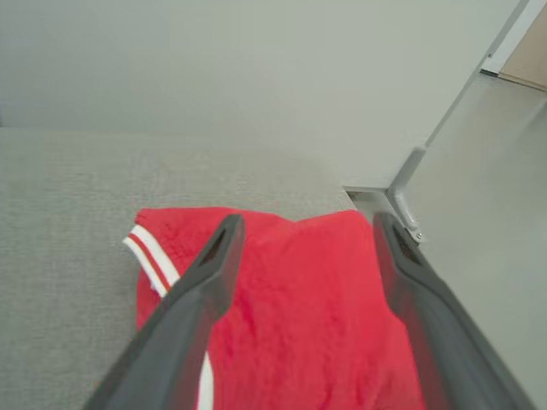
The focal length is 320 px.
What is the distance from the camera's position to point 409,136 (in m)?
0.82

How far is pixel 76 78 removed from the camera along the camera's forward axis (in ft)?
1.82

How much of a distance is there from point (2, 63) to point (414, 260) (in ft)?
2.23

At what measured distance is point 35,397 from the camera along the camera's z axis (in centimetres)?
18.4

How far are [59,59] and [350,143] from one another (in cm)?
59.9

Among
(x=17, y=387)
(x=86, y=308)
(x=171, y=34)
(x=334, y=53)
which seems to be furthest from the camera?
(x=334, y=53)

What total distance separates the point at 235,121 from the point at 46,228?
0.47 meters

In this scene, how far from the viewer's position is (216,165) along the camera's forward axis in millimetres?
380

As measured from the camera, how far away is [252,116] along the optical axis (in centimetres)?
67.3

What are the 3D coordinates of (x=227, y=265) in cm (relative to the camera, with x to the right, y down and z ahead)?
(-1.3, 1.7, 9.3)

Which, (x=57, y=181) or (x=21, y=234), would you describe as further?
(x=57, y=181)

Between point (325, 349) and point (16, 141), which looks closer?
point (325, 349)

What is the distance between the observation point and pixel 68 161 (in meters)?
0.32

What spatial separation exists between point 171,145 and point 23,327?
23.7 centimetres

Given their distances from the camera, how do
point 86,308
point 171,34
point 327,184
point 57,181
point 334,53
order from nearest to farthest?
1. point 86,308
2. point 57,181
3. point 327,184
4. point 171,34
5. point 334,53

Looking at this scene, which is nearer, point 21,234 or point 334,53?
point 21,234

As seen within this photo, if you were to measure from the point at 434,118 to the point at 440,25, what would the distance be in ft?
0.77

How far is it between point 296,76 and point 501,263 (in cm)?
76.6

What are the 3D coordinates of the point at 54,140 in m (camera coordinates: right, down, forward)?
(-0.226, -0.067, 0.343)

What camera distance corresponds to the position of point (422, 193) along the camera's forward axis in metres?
1.06

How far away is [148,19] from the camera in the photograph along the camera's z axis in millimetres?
513

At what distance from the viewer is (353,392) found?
190 mm

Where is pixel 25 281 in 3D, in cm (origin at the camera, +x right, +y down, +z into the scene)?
(-16.7, 5.2, 22.6)
